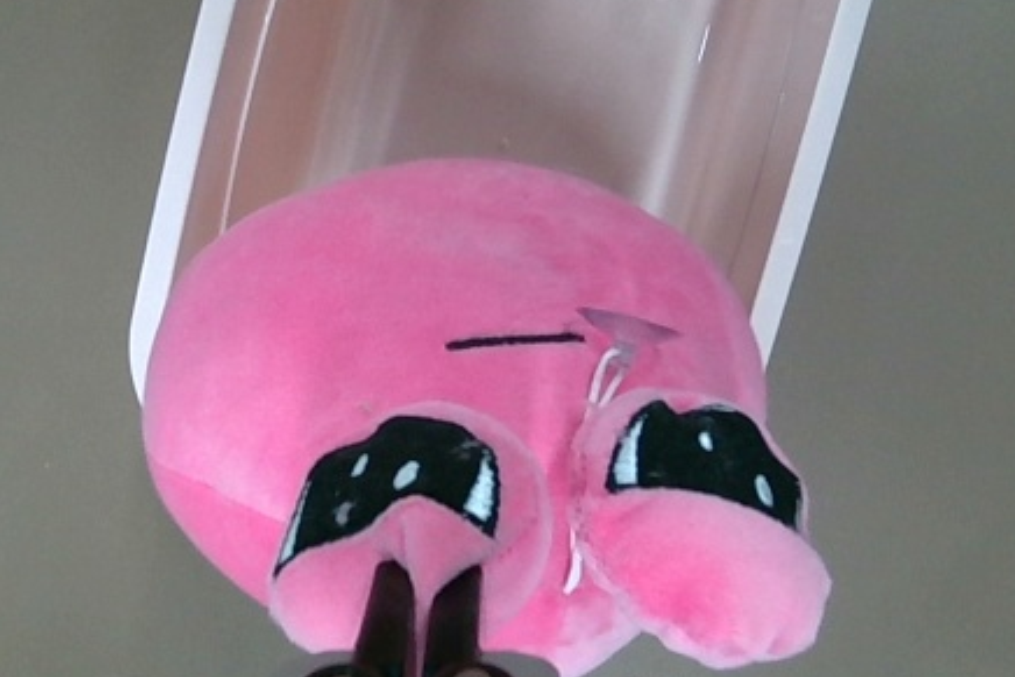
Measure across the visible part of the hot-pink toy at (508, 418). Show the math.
Real size ≈ 14.1 cm
Opposite edges: (148, 445), (763, 400)
Apparent size = sqrt((763 - 148)^2 + (445 - 400)^2) = 617 px
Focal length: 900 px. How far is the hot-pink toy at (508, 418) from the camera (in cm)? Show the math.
Distance = focal length * real size / apparent size = 900 * 14.1 / 617 = 20.6 cm
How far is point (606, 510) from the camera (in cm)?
16.7
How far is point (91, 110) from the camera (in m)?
0.471
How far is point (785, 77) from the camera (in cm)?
35.8
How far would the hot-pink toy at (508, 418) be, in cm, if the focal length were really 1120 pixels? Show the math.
Distance = focal length * real size / apparent size = 1120 * 14.1 / 617 = 25.6 cm
